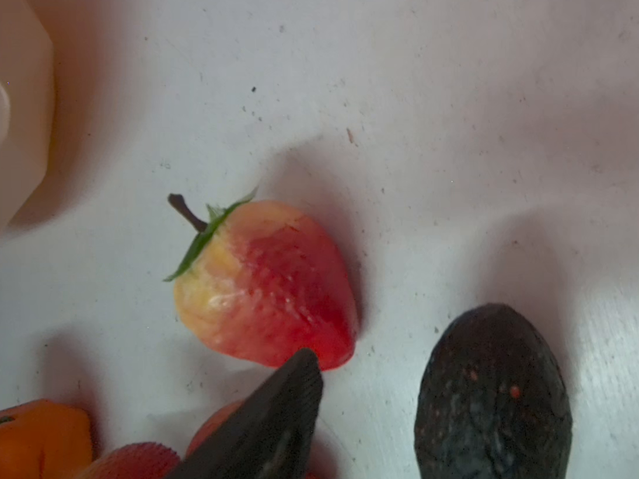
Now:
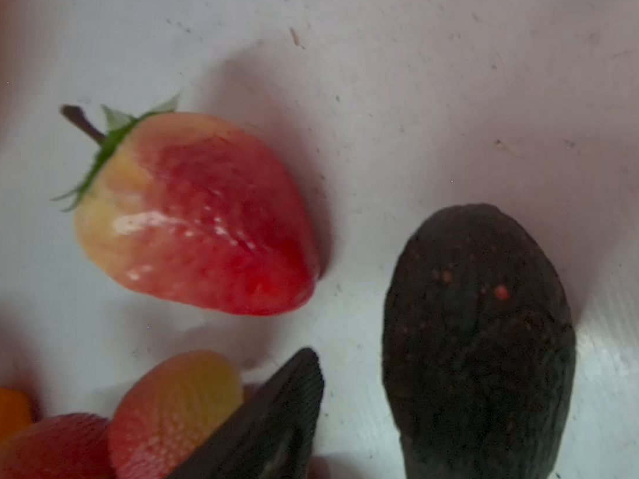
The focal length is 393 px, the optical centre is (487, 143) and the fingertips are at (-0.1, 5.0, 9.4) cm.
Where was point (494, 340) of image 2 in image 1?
[508, 431]
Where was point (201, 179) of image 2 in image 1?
[277, 266]
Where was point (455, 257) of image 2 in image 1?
[480, 359]
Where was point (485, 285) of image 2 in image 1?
[502, 384]
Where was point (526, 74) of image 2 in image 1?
[541, 191]
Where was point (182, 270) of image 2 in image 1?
[255, 337]
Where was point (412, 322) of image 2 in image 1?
[443, 408]
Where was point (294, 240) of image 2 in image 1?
[342, 312]
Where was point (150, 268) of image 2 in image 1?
[232, 335]
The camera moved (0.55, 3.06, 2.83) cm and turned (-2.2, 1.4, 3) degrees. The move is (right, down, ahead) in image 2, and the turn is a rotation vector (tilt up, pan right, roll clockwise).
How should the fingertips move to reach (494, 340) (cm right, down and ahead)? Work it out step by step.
In image 1: (508, 431)
Lens distortion: small, but non-square pixels can throw off triangulation
Depth ≈ 8.9 cm
Right of the camera ≈ 0.2 cm
Down from the camera ≈ 4.2 cm
Offset = (right, down, depth) - fingertips = (0.2, 4.2, 8.9) - (-0.1, 5.0, 9.4) = (0.3, -0.8, -0.5) cm
If I closed now, would that point be between the fingertips? maybe
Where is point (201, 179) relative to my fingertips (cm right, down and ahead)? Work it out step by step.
In image 1: (277, 266)
Lens distortion: small, but non-square pixels can throw off triangulation
Depth ≈ 11.7 cm
Right of the camera = (x - centre x) × depth / focal length = (201 - 487) × 11.7 / 393 = -8.5 cm
Down from the camera = (y - centre y) × depth / focal length = (179 - 143) × 11.7 / 393 = 1.1 cm
Offset = (right, down, depth) - fingertips = (-8.5, 1.1, 11.7) - (-0.1, 5.0, 9.4) = (-8.4, -3.9, 2.3) cm
If I closed now, would that point be between the fingertips? no
